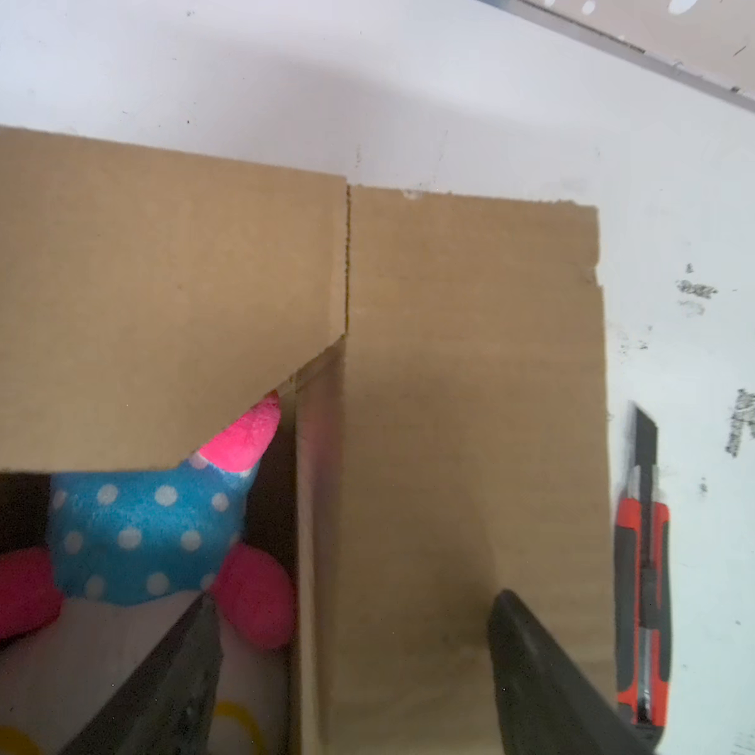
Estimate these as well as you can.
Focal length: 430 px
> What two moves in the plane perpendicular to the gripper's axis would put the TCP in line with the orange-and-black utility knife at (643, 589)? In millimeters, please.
178 mm right / 141 mm down.
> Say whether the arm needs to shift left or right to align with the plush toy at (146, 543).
Left.
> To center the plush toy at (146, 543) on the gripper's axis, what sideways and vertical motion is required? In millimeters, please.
68 mm left / 23 mm down.
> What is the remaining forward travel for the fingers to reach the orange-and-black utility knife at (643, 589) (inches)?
Roughly 4.4 in.
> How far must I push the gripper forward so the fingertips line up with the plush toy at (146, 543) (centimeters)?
Roughly 4.0 cm.
